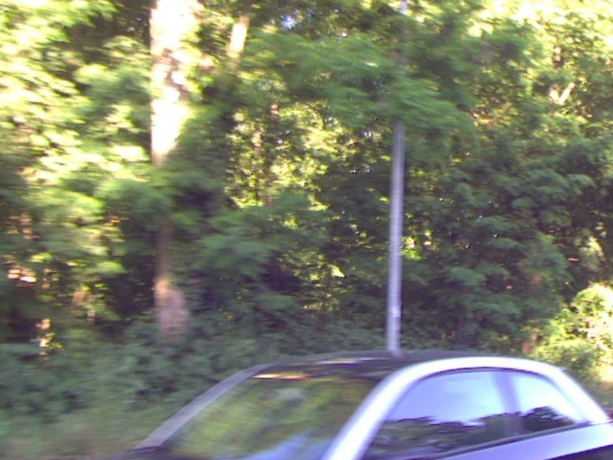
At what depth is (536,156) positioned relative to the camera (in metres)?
15.2

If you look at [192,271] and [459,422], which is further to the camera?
[192,271]

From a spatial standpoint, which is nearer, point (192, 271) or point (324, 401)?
point (324, 401)

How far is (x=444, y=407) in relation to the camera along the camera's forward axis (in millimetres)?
4303

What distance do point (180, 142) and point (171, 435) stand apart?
6.96 metres

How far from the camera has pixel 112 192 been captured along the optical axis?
32.3ft

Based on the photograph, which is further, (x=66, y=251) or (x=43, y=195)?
(x=43, y=195)

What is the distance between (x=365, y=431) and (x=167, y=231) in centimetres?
638

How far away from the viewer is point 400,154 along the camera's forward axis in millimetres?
13982

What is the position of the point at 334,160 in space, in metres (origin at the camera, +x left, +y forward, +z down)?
(-0.59, 17.59, -1.34)

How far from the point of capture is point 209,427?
3985mm

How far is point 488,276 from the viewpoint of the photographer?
17.2 meters

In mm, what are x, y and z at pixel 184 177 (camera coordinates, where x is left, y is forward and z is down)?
(1418, 10090, -565)

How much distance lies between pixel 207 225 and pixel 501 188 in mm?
6145

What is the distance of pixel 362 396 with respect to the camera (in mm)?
3718

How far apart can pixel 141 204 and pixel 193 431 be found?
5.92 meters

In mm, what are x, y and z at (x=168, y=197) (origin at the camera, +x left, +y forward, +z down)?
(1719, 10713, -373)

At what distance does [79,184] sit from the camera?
11047 mm

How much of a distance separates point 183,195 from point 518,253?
9.11m

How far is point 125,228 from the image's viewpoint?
11.3m

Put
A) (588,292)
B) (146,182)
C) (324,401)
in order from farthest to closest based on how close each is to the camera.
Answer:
(588,292)
(146,182)
(324,401)

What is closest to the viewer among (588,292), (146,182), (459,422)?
(459,422)

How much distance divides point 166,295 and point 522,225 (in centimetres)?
830
